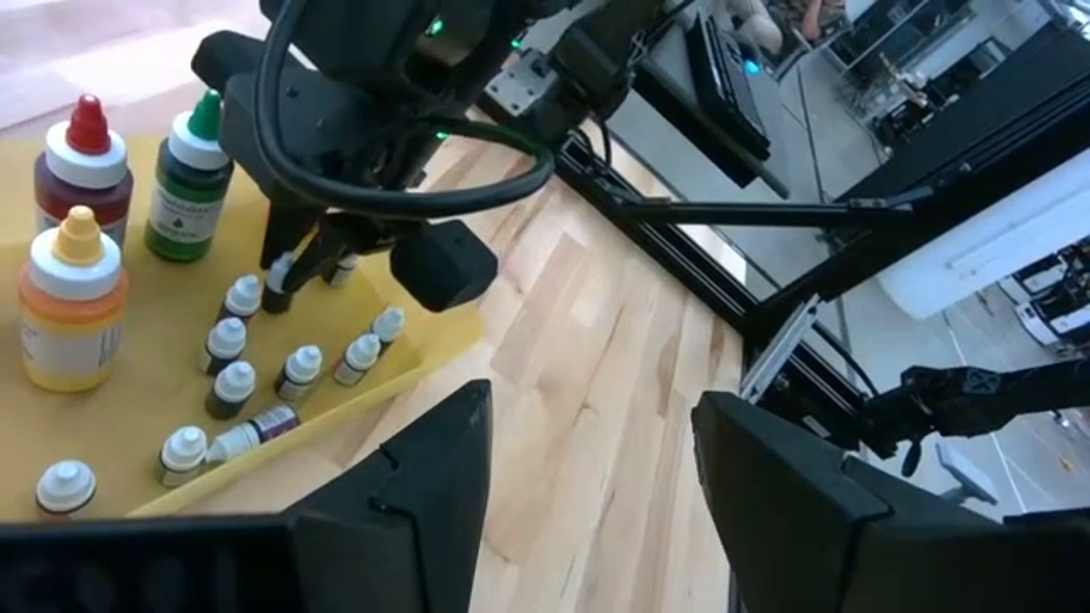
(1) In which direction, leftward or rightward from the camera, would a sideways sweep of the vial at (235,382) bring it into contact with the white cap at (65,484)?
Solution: leftward
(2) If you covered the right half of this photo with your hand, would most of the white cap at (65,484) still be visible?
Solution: yes
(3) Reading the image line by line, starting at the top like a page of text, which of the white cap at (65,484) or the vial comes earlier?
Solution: the vial
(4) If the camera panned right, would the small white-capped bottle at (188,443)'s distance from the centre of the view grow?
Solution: yes
